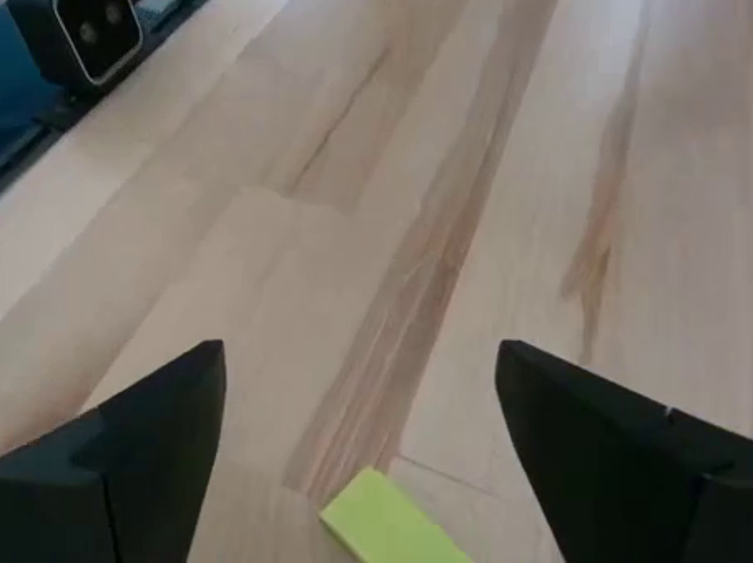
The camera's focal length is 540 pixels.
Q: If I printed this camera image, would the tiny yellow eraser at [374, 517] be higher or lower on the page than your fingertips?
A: lower
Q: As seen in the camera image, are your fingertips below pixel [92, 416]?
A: no
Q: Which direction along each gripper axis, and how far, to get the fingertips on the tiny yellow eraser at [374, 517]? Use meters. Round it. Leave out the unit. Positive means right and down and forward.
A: (0.01, 0.06, 0.01)
